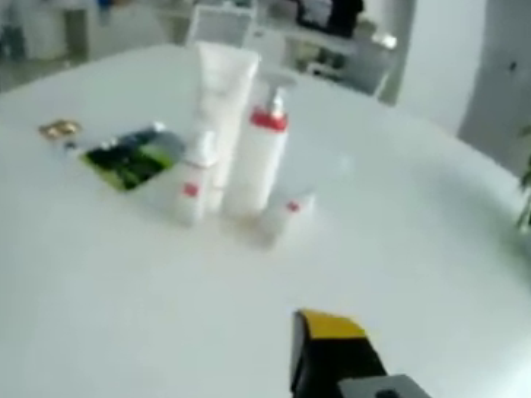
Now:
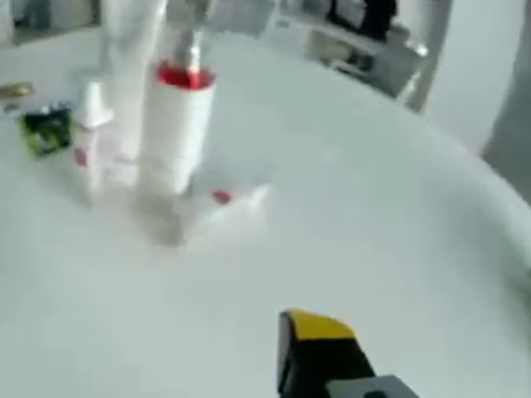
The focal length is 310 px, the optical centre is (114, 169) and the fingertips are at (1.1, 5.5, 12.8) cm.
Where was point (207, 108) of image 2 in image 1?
[284, 142]
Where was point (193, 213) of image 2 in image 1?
[278, 223]
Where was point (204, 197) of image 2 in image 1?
[281, 209]
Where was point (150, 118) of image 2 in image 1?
[241, 154]
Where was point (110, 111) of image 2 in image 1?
[216, 152]
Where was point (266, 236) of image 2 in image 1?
[325, 238]
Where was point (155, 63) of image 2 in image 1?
[247, 112]
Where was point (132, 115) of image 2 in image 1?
[226, 153]
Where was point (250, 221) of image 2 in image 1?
[309, 224]
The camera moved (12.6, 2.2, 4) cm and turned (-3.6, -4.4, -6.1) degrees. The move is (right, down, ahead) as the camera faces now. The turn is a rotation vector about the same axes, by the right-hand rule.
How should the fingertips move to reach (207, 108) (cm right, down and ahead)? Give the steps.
Same point in image 1: (284, 142)
Lens distortion: too large to triangulate
Depth by eye: about 22.5 cm
Right of the camera: about 7.1 cm
Down from the camera: about -4.7 cm
From the fingertips = (right, down, depth) - fingertips = (7.1, -4.7, 22.5) - (1.1, 5.5, 12.8) = (6.0, -10.2, 9.7) cm
Between the fingers? no
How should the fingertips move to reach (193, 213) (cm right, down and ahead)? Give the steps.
Same point in image 1: (278, 223)
Lens distortion: too large to triangulate
Depth by eye: about 24.4 cm
Right of the camera: about 6.4 cm
Down from the camera: about 3.6 cm
From the fingertips = (right, down, depth) - fingertips = (6.4, 3.6, 24.4) - (1.1, 5.5, 12.8) = (5.3, -1.9, 11.6) cm
Between the fingers? no
